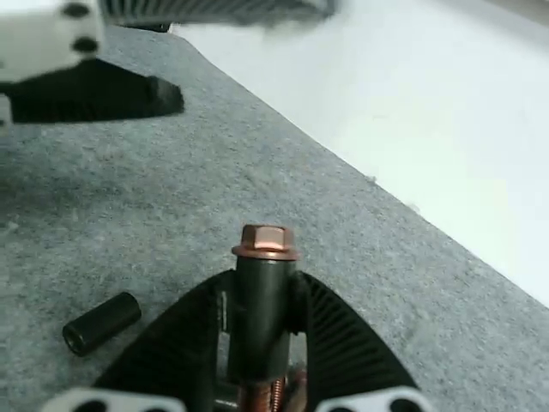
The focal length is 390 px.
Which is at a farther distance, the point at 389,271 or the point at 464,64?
the point at 464,64

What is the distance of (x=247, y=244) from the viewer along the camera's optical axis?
0.121 metres

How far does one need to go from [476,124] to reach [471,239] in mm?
125

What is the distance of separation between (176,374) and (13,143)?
0.958 ft

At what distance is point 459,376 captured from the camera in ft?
0.894

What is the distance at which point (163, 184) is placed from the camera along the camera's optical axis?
1.059ft

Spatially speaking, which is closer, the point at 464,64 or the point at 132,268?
the point at 132,268

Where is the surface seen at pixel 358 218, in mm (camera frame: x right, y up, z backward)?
(78, -13, -401)

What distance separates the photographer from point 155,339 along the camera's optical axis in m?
0.090

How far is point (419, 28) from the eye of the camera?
0.423 metres

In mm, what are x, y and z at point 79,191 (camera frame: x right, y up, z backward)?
(-148, 10, -280)

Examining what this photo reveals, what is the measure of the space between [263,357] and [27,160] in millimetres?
262

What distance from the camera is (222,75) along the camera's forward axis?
59.9cm

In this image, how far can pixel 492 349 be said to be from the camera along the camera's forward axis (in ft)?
1.018

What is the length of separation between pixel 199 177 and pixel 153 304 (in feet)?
0.489

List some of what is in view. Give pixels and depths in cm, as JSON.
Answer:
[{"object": "grey bar", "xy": [262, 322], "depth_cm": 11.5}, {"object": "bolt", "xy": [268, 242], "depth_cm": 12.0}]

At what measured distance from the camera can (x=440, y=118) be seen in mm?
428

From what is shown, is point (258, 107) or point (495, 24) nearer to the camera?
point (495, 24)
